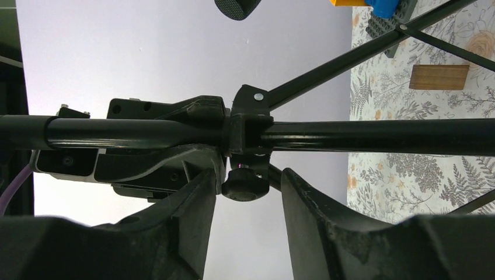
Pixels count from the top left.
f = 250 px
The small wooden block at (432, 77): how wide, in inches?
1.2
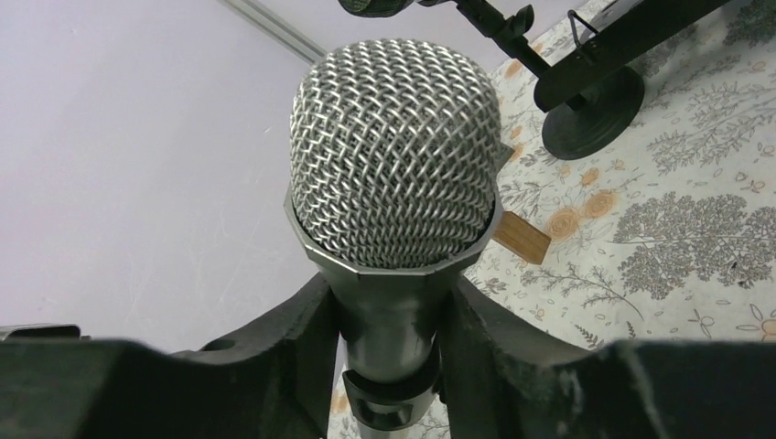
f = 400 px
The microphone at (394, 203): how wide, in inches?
2.1
